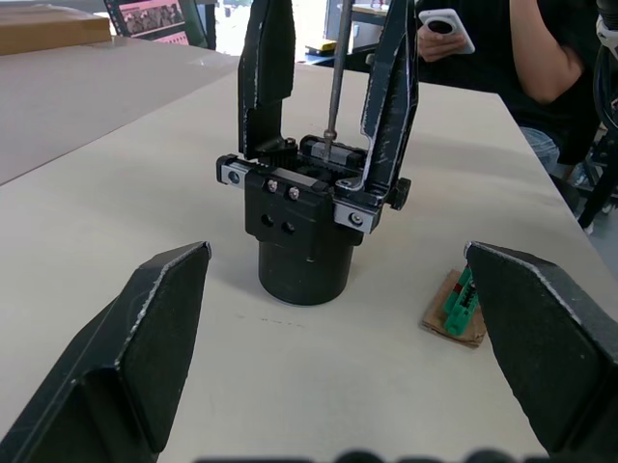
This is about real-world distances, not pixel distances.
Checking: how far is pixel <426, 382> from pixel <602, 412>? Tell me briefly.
About 0.104 m, straight-line.
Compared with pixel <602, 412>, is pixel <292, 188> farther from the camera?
yep
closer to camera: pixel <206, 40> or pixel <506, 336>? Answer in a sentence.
Pixel <506, 336> is the nearer one.
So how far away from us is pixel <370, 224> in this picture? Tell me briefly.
About 0.150 m.
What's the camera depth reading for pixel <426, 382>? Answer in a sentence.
The camera is 0.159 m from pixel <426, 382>.
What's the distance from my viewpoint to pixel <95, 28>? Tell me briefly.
Depth: 0.625 m.
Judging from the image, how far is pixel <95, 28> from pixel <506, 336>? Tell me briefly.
Around 0.761 m, point to point.
